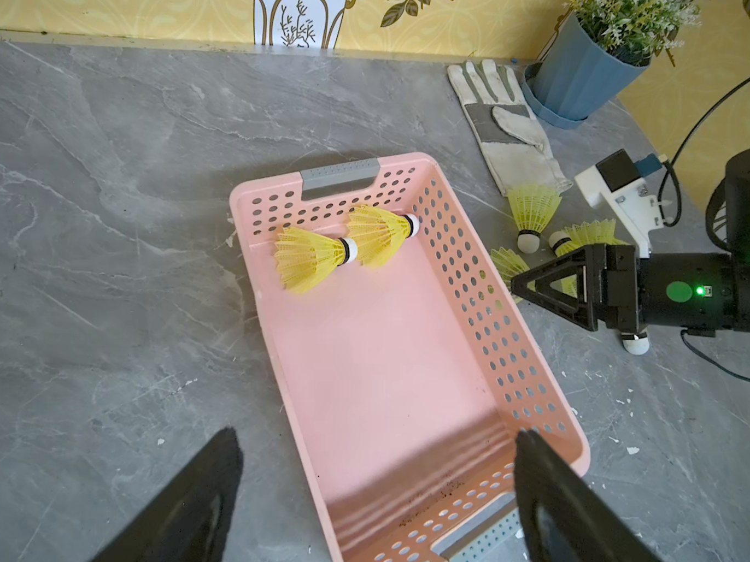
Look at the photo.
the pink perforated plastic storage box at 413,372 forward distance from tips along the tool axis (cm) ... 20.4
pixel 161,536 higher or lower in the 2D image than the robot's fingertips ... lower
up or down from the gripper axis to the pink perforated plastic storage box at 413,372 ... down
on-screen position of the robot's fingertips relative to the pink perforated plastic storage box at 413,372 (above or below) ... below
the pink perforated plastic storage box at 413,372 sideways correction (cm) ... right: 4.2
